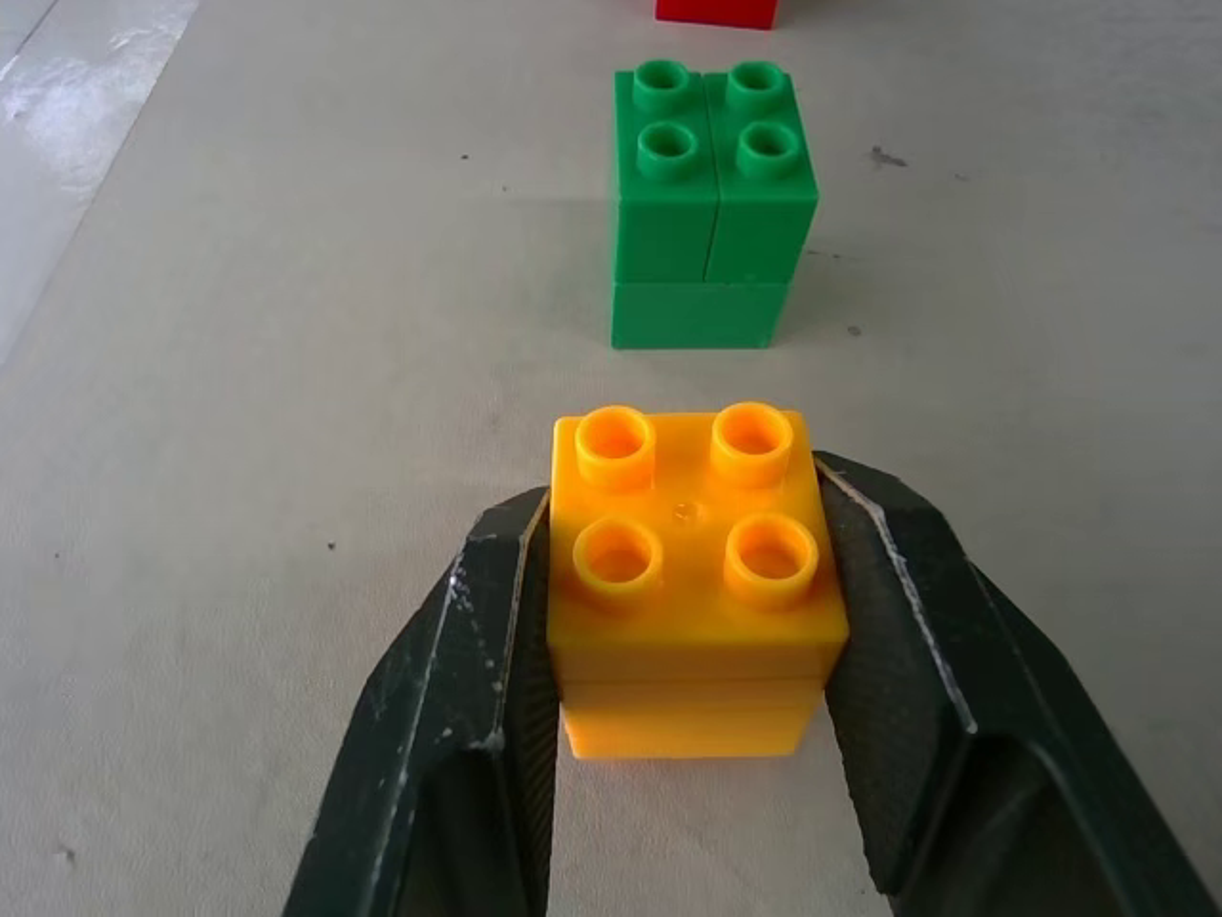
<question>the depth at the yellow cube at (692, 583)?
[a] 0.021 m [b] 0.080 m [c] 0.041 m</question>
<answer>b</answer>
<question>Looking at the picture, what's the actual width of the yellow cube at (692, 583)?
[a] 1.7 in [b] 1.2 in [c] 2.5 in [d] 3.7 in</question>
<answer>b</answer>
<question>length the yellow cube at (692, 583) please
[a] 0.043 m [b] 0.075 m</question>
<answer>a</answer>
